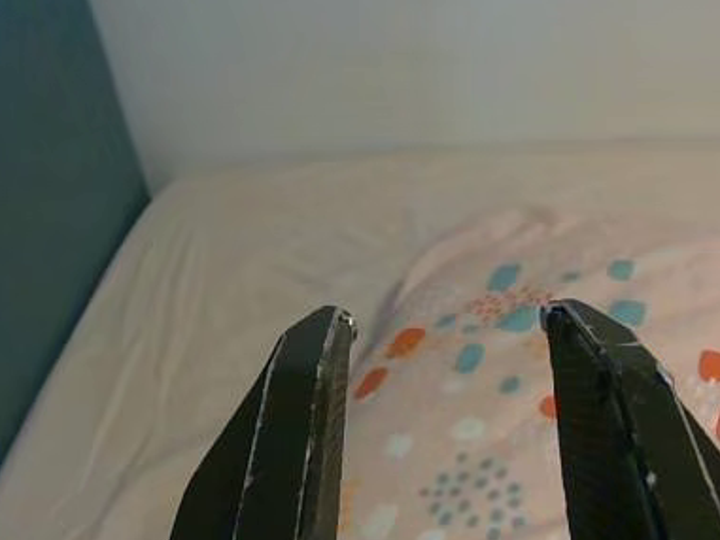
[request] Which one is more distant from the lens: point (509, 278) or point (626, 12)? Format: JSON
[reply] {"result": "point (626, 12)"}
[request] Could you estimate how far point (318, 53) is from the camera? Measure in cm. Format: JSON
[reply] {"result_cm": 90.6}
[request] Which object has the greater depth, point (518, 346) or point (513, 212)? Format: JSON
[reply] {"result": "point (513, 212)"}
[request] distance camera point (422, 431)
Measure in cm. Format: JSON
[reply] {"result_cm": 47.0}
[request] Determine the distance from point (513, 212) to point (422, 431). Measure in cm. Format: JSON
[reply] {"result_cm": 30.6}
[request] Tell me the distance between the camera and point (48, 448). Measure in cm. Format: JSON
[reply] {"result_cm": 70.9}
[request] what's the real distance point (626, 12) to point (48, 448)
Measure in cm. Format: JSON
[reply] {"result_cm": 74.2}
[request] Estimate the distance that separates point (318, 53) and point (518, 346). Measure in cm. Format: JSON
[reply] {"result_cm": 52.7}
